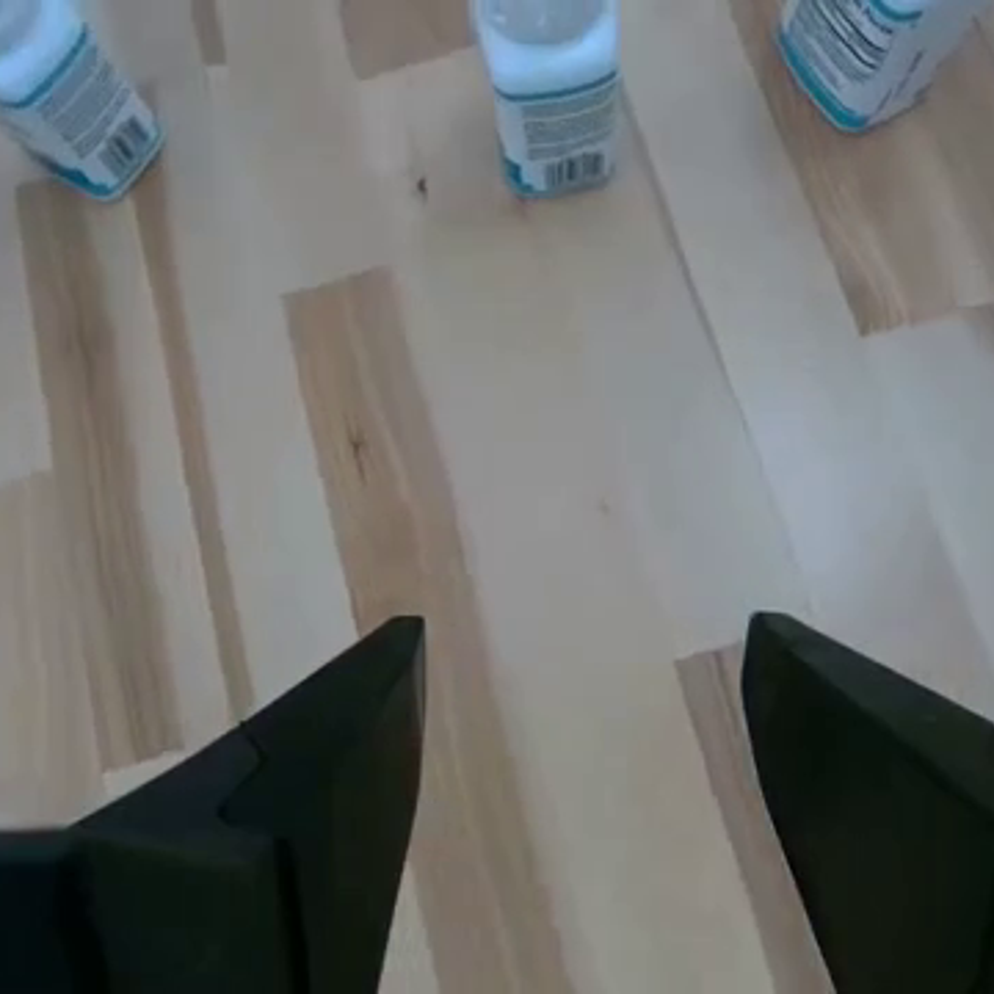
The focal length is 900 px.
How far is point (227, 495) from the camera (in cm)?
28.9
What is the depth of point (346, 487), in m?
0.286
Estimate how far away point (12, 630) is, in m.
0.286
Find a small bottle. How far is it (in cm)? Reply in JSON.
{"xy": [865, 45], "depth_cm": 26.3}
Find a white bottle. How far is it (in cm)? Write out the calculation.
Position in the image: (539, 51)
Edge pixels: (495, 99), (617, 99)
Size in the image = 617 - 495 = 122 px
Physical size ≈ 3.5 cm
Depth = focal length * physical size / size in the image = 900 * 3.5 / 122 = 25.8 cm
